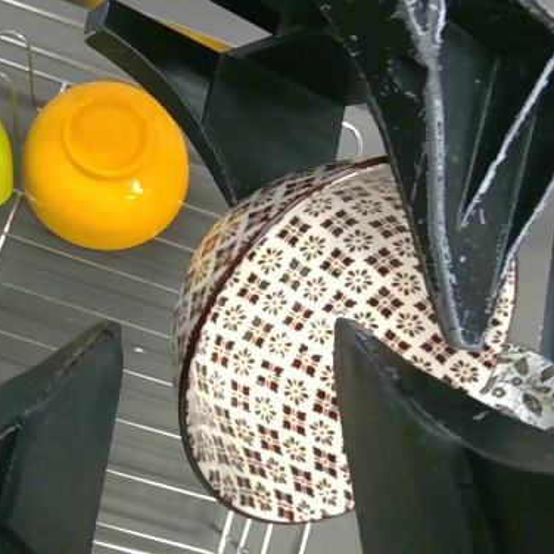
Which one is more distant from the lens: the orange bowl at (106, 167) or the white brown-lattice bowl at (317, 251)?
orange bowl
Set the gripper width for the orange bowl at (106, 167): how wide is it, in m? Just the number.
0.10
